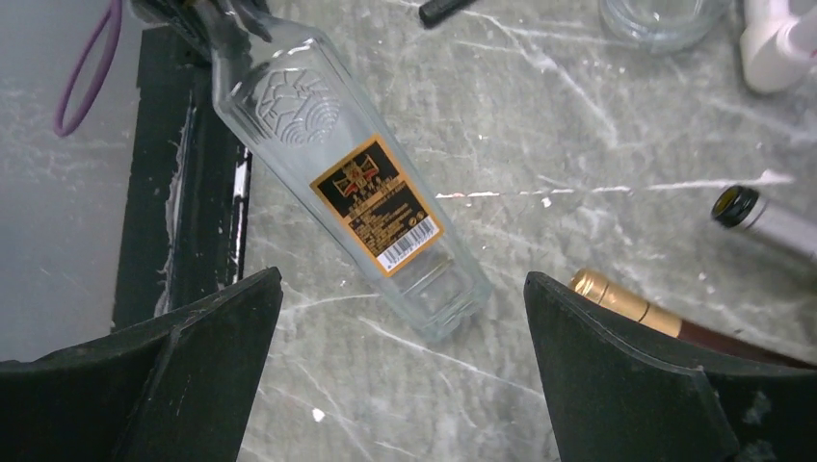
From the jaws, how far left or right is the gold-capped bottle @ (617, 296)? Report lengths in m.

0.126 right

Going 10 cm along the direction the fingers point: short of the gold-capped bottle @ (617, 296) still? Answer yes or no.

No.

